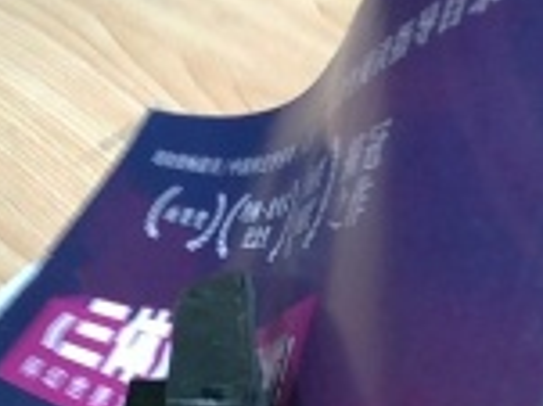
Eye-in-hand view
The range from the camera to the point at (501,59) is 2.6 inches.
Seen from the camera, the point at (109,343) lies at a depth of 7.7 inches.
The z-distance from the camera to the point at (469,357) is 2.2 inches.
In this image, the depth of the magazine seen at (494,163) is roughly 2.5 inches.
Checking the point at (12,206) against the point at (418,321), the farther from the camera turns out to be the point at (12,206).
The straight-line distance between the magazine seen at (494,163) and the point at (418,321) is 0.6 inches.
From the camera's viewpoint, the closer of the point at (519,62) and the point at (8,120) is the point at (519,62).
